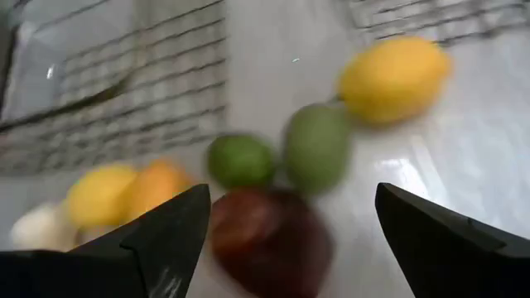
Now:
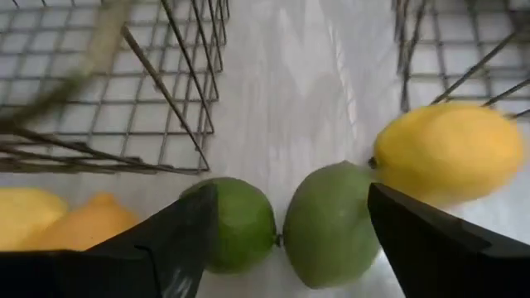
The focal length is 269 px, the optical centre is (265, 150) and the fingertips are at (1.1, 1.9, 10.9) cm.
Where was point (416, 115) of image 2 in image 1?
[360, 56]
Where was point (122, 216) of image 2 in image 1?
[174, 174]
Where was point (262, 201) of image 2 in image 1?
[260, 146]
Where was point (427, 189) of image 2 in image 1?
[378, 110]
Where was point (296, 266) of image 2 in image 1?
[293, 180]
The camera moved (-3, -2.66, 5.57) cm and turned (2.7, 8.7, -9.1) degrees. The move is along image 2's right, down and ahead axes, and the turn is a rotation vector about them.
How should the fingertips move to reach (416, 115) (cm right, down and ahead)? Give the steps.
Match in image 1: (360, 56)
Lens distortion: small
Without the rotation = (360, 56) rotated by (-2.7, -8.7, 9.1) degrees = (327, 86)
Shift in x = 327 − 416 = -89 px
Pixels from centre = 327 − 265 = 62 px
Depth = (focal length × move right − pixels from centre × move ahead) / shift = (269 × (-3) − 62 × 5.57) / (-89) = (-807 − 345.34) / (-89) = -1152.34 / (-89) = 12.9 cm
Right of the camera = (x − centre x) × depth / focal length = (416 − 265) × 12.9 / 269 = 7.2 cm
Down from the camera = (y − centre y) × depth / focal length = (115 − 150) × 12.9 / 269 = -1.7 cm
From the fingertips = (right, down, depth) − fingertips = (7.2, -1.7, 12.9) − (1.1, 1.9, 10.9) = (6.1, -3.6, 2.0) cm
Would closing now pinch that exact spot? no
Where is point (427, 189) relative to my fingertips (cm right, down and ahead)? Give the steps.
Match in image 1: (378, 110)
Lens distortion: small
Without the rotation = (378, 110) rotated by (-2.7, -8.7, 9.1) degrees = (336, 139)
Shift in x = 336 − 427 = -91 px
Pixels from centre = 336 − 265 = 71 px
Depth = (focal length × move right − pixels from centre × move ahead) / shift = (269 × (-3) − 71 × 5.57) / (-91) = (-807 − 395.47) / (-91) = -1202.47 / (-91) = 13.2 cm
Right of the camera = (x − centre x) × depth / focal length = (427 − 265) × 13.2 / 269 = 7.9 cm
Down from the camera = (y − centre y) × depth / focal length = (189 − 150) × 13.2 / 269 = 1.9 cm
From the fingertips = (right, down, depth) − fingertips = (7.9, 1.9, 13.2) − (1.1, 1.9, 10.9) = (6.8, 0.0, 2.3) cm
Would closing now pinch that exact spot? no
